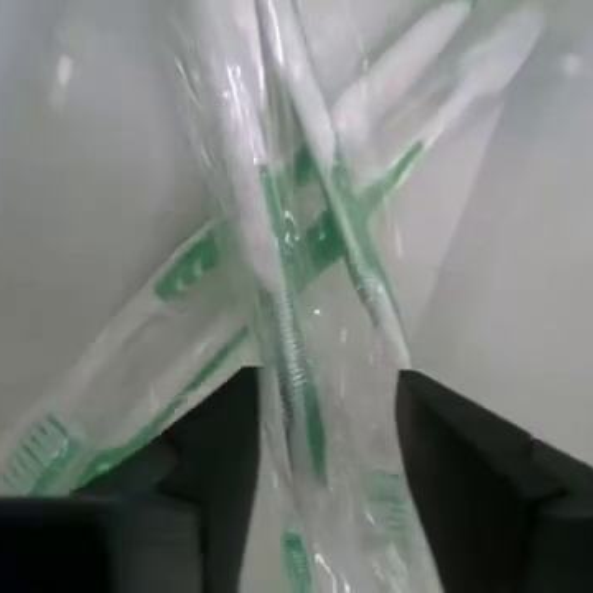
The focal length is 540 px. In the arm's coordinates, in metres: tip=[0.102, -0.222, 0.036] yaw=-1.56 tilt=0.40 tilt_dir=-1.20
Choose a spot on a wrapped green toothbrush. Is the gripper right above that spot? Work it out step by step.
Wrapped green toothbrush: at (289, 330)
Spot straight below the gripper: (283, 351)
Gap right in the image ≈ 0.001 m
Gap up in the image ≈ 0.005 m
Image right, in the arm's axes = (cos(yaw), sin(yaw)) = (cos(-1.56), sin(-1.56)) = (0.011, -1.000)
Image up, in the arm's axes = (-sin(yaw), cos(yaw)) = (1.000, 0.011)
Move = gap right × image right + gap up × image up = 0.001 × (0.011, -1.000) + 0.005 × (1.000, 0.011) = (0.005, -0.001) m
New position = tip + move = (0.102, -0.222) + (0.005, -0.001) = (0.107, -0.223) m
Distance to move = √(0.005² + (-0.001)²) = 0.005 m
Lined up (within 0.02 m)? 0.005 < 0.02, so yes
